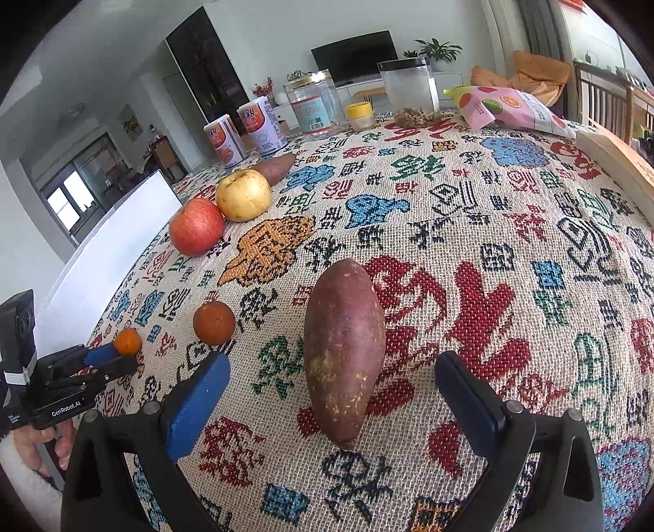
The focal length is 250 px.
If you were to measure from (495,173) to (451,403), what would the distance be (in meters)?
0.22

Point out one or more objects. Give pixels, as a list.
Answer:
- dark doorway (204, 69)
- pale wall (285, 29)
- dark television (354, 55)
- woven cloth (469, 213)

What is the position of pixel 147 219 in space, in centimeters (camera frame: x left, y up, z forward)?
(34.7, 11.8, 37.5)

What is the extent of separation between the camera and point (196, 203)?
9.31 inches

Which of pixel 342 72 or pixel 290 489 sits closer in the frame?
pixel 290 489

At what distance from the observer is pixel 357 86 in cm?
202.1

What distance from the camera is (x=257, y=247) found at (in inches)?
9.02

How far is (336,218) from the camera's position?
8.71 inches

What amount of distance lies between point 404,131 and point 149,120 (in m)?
4.87

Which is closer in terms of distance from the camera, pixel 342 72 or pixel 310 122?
pixel 310 122

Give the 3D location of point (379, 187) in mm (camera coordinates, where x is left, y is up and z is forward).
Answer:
(-48, 93, 233)

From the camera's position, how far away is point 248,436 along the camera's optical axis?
117 mm

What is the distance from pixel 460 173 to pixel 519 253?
119mm

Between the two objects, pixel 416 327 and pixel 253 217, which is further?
pixel 253 217

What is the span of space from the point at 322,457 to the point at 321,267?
12.7 cm

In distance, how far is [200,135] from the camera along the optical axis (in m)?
3.50

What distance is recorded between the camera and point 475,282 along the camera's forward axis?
0.13m

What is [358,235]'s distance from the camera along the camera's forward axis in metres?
0.18
